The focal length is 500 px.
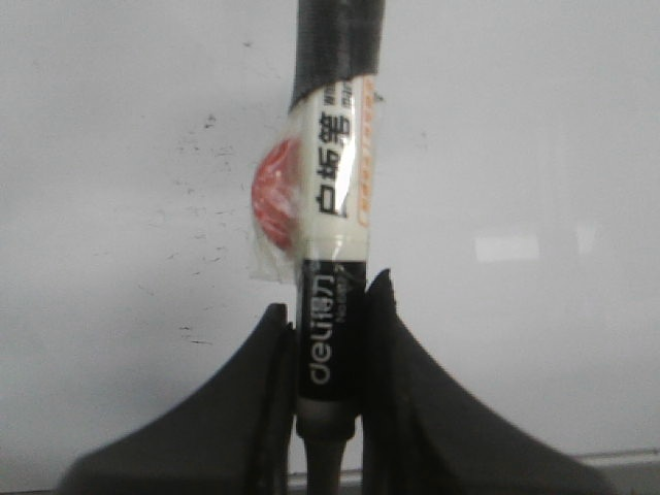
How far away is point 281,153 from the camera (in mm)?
120

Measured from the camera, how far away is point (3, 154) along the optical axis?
9.64 inches

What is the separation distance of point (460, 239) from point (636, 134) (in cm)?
9.6

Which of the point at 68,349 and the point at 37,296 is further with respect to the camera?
the point at 68,349

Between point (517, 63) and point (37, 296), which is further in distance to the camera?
point (37, 296)

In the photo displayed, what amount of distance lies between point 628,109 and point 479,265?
0.343 feet

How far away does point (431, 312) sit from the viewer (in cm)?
30.0

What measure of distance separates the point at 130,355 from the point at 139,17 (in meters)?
0.204

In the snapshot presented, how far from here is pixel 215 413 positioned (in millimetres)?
74

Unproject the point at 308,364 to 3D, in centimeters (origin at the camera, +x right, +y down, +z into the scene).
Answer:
(-0.5, 3.1, 11.3)

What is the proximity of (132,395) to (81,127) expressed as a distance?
7.42 inches

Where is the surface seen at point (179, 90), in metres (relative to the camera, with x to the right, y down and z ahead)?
(-0.068, -0.060, 0.229)

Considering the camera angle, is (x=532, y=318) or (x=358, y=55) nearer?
(x=358, y=55)

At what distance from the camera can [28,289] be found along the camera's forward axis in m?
0.290

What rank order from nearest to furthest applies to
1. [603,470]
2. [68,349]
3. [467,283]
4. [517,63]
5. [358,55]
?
[358,55] → [517,63] → [467,283] → [68,349] → [603,470]

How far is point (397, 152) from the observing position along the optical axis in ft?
0.806

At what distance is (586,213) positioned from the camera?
0.869 feet

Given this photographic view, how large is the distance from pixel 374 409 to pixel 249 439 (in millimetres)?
40

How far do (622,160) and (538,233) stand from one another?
5.3 centimetres

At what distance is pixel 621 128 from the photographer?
239 mm

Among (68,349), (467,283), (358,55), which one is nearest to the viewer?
(358,55)

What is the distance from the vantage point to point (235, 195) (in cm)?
25.8

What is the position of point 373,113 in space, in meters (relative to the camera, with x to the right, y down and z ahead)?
(0.010, -0.026, 0.118)
